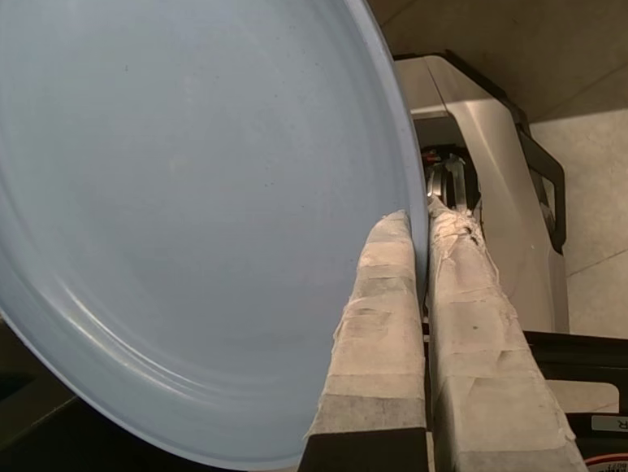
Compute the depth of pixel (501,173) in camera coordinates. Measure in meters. It's about 0.848 m away.
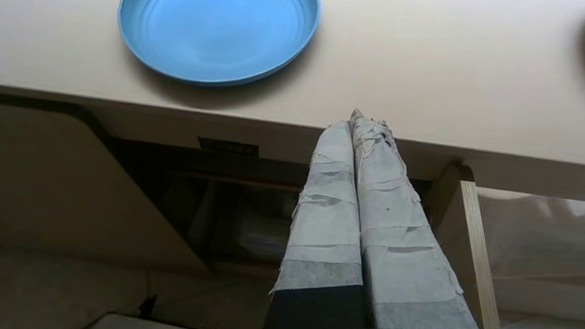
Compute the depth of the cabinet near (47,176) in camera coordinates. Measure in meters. It's about 0.566 m away.
